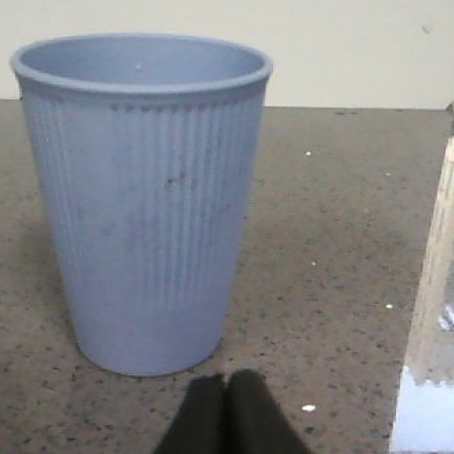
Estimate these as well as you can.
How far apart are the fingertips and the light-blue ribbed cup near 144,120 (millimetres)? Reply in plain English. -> Measured from the fingertips, the light-blue ribbed cup near 144,120 is 98 mm away.
